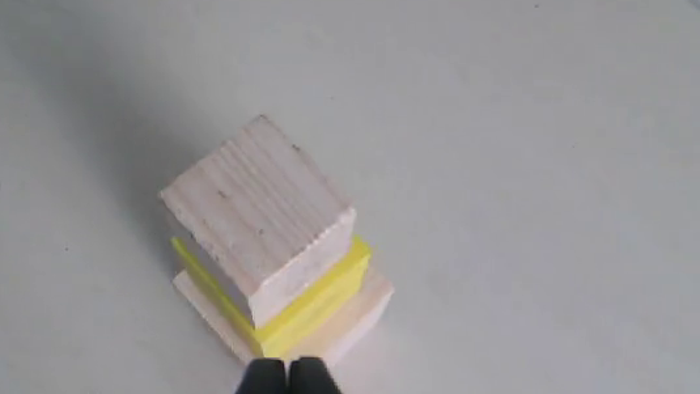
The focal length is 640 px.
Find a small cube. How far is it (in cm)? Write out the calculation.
Location: (257, 212)
Edge pixels: (204, 266), (317, 168)
Apparent size = √((317 - 204)² + (266 - 168)²) = 150 px
Actual size ≈ 5.0 cm
Distance = focal length · actual size / apparent size = 640 · 5.0 / 150 = 21.3 cm
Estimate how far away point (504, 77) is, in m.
0.44
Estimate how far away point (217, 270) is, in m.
0.22
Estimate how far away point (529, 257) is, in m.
0.40
